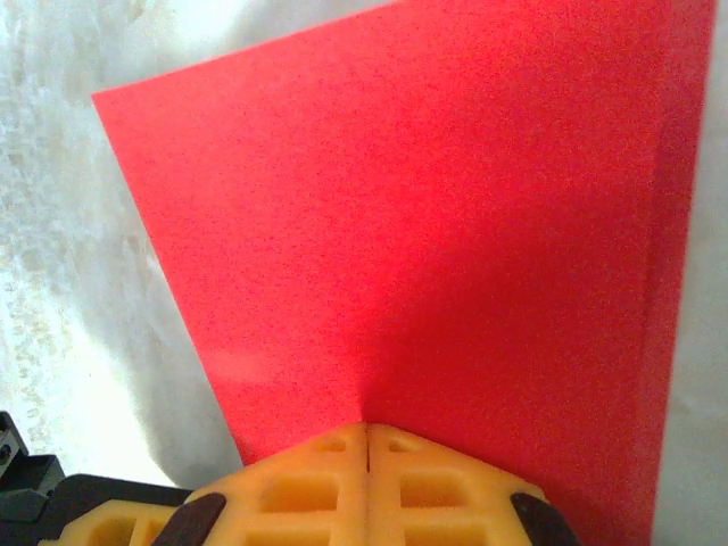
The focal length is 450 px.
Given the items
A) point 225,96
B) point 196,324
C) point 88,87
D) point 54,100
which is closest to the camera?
point 225,96

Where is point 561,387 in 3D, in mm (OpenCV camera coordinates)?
(30, 17, 67)

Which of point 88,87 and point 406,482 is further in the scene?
point 88,87

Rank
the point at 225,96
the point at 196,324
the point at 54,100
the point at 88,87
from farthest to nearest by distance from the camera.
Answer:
the point at 54,100 > the point at 88,87 > the point at 196,324 > the point at 225,96

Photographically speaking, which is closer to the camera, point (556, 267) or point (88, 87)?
point (556, 267)

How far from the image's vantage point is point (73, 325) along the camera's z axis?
24.4 cm

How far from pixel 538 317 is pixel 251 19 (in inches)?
3.45

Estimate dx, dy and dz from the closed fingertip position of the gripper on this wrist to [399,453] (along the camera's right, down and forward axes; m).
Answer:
(0.006, -0.005, -0.016)

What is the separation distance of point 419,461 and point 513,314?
1.13 inches

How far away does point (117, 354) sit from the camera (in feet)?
0.659

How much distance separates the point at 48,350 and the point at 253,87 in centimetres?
29.9

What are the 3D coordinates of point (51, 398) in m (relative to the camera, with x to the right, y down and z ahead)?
(-0.225, 0.087, 0.319)

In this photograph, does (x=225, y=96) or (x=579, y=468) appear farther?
(x=225, y=96)

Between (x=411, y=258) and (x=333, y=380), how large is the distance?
0.034 meters

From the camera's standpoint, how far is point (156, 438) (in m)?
0.185

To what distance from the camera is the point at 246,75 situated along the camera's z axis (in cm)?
8.8

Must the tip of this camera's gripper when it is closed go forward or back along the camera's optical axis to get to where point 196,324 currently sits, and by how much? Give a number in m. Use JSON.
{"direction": "forward", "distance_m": 0.029}

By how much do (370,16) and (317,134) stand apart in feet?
0.070

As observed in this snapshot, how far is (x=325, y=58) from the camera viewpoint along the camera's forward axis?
0.252ft

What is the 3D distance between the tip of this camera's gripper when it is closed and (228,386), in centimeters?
4.7

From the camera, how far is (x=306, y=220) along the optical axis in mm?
89

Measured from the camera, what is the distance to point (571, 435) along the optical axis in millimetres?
68

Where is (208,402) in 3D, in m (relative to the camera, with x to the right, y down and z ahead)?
(-0.051, 0.041, 0.146)

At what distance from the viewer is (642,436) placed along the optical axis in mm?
61

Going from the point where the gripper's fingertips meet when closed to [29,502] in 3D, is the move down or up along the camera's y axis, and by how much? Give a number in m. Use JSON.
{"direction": "down", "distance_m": 0.022}

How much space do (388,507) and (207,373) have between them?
0.080 metres

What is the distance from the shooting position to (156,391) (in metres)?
0.176
